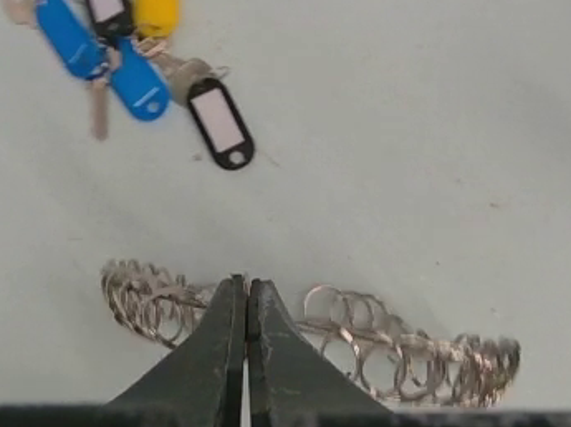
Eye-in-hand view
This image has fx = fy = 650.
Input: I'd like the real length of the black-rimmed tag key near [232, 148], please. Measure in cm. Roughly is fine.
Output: 5 cm
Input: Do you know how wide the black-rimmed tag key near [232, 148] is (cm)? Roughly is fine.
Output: 2 cm
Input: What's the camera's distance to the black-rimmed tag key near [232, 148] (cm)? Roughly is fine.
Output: 31 cm
